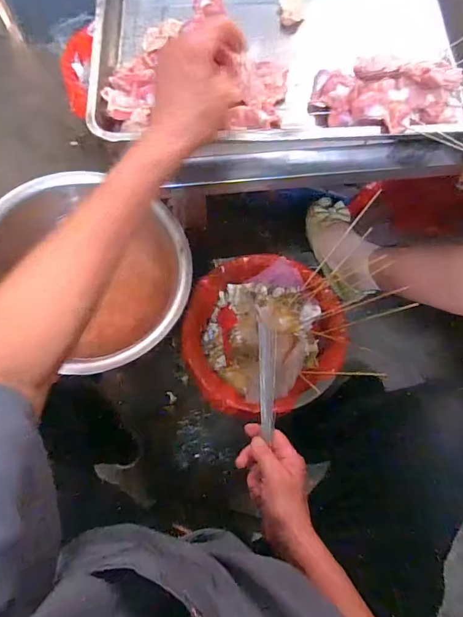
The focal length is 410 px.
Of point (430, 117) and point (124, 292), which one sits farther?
point (124, 292)

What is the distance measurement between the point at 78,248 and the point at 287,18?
44.6cm

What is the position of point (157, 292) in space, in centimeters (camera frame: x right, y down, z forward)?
(-12.5, -2.7, 69.6)

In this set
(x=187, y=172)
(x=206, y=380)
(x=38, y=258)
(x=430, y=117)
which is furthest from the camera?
(x=206, y=380)

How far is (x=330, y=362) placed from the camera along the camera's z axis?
67.2cm

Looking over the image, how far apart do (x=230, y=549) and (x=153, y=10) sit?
2.208 feet

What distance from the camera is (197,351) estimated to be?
2.163 ft

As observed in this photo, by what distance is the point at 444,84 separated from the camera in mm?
442

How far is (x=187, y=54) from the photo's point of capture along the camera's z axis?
1.116 ft

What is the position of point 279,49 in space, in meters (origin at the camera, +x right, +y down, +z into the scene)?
(0.066, -0.353, 0.568)

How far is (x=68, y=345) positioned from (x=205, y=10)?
496 mm

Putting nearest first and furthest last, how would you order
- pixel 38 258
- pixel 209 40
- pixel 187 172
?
pixel 38 258
pixel 209 40
pixel 187 172

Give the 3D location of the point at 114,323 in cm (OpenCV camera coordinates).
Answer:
(-18.5, 2.4, 65.6)

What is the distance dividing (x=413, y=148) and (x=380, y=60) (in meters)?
0.111

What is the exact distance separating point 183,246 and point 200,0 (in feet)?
1.090

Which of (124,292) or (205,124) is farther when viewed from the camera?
(124,292)

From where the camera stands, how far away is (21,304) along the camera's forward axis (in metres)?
0.303

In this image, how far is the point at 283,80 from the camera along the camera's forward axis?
1.672 feet

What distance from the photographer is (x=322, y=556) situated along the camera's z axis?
417 mm

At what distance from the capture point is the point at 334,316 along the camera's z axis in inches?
27.55

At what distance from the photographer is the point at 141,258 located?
0.678 m

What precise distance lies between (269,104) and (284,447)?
412 millimetres

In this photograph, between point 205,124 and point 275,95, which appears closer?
point 205,124
